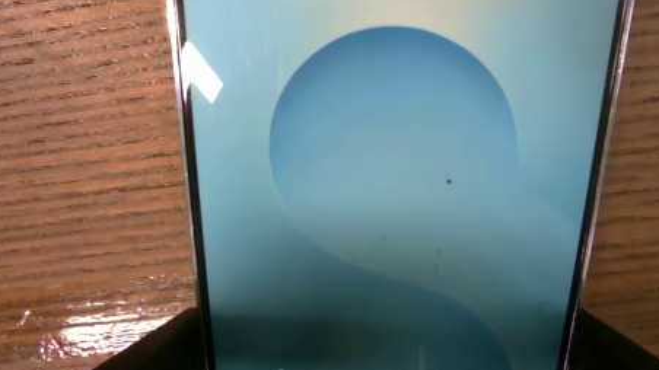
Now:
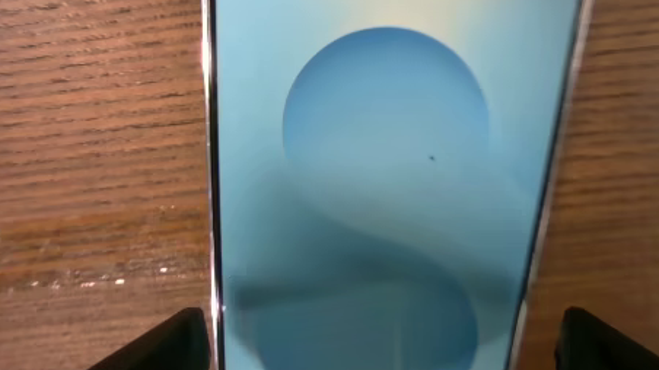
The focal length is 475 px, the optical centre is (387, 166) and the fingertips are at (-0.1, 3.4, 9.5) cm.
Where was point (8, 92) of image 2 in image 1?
out of view
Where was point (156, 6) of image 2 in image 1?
[138, 58]
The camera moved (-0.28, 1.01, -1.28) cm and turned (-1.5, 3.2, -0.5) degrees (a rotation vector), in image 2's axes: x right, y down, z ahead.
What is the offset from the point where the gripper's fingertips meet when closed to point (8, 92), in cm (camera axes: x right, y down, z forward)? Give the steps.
Match in image 1: out of view, so can't triangulate
Depth by eye ≈ 9.7 cm
Right of the camera = (x − centre x) × depth / focal length = (8 − 387) × 9.7 / 475 = -7.7 cm
Down from the camera = (y − centre y) × depth / focal length = (92 − 166) × 9.7 / 475 = -1.5 cm
From the fingertips = (right, down, depth) − fingertips = (-7.7, -1.5, 9.7) − (-0.1, 3.4, 9.5) = (-7.6, -4.9, 0.2) cm
Is that point where the fingertips would close? no
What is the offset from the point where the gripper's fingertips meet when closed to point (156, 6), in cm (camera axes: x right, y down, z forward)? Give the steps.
Match in image 1: (138, 58)
Lens distortion: small
With the camera's turn undone = (138, 58) rotated by (1.5, -3.2, 0.5) degrees = (102, 39)
Shift in x = 102 − 156 = -54 px
Pixels from centre = 102 − 387 = -285 px
Depth = (focal length × move right − pixels from centre × move ahead) / shift = (475 × (-0.28) − (-285) × (-1.28)) / (-54) = (-133 − 364.8) / (-54) = -497.8 / (-54) = 9.2 cm
Right of the camera = (x − centre x) × depth / focal length = (156 − 387) × 9.2 / 475 = -4.5 cm
Down from the camera = (y − centre y) × depth / focal length = (6 − 166) × 9.2 / 475 = -3.1 cm
From the fingertips = (right, down, depth) − fingertips = (-4.5, -3.1, 9.2) − (-0.1, 3.4, 9.5) = (-4.4, -6.5, -0.3) cm
Is that point where the fingertips would close? no
